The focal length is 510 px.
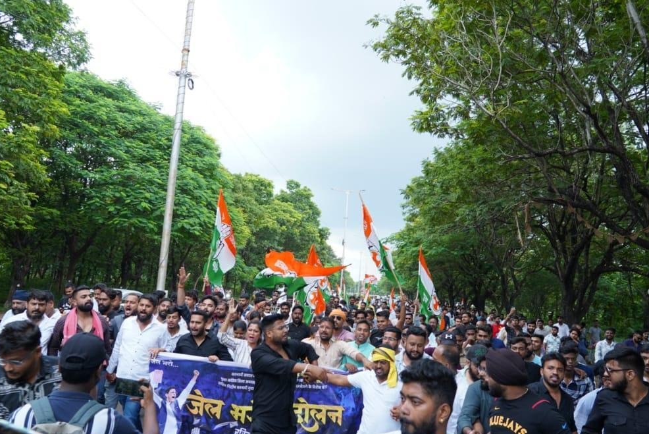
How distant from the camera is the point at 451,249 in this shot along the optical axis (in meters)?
27.4

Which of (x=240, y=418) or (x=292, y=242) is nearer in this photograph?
(x=240, y=418)

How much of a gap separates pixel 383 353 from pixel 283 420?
1.04 m

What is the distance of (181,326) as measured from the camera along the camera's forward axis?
6913 millimetres

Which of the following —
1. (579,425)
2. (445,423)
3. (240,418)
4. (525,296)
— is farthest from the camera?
(525,296)

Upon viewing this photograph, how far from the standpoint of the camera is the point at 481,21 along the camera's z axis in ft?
33.4

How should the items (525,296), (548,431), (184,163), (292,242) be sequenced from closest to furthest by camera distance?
(548,431) → (184,163) → (525,296) → (292,242)

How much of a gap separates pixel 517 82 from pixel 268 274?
24.4ft

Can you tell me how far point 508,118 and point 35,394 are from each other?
35.7ft

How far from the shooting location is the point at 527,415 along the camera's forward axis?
3155mm

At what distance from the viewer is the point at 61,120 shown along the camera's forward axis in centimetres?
2168

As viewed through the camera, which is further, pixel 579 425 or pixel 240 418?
pixel 240 418

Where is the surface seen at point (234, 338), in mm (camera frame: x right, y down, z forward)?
(-1222, 1653, 6947)

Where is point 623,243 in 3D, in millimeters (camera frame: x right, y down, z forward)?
(6516, 576, 11415)

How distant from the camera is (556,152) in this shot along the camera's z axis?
10.3 metres

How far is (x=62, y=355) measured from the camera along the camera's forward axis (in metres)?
2.47

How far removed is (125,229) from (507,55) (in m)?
18.7

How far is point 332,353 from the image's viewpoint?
654 cm

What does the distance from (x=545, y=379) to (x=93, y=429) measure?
3701 mm

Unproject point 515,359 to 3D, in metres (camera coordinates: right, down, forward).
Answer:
(1.21, 0.91, 3.30)

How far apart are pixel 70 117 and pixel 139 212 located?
512 cm

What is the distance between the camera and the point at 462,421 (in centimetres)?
382
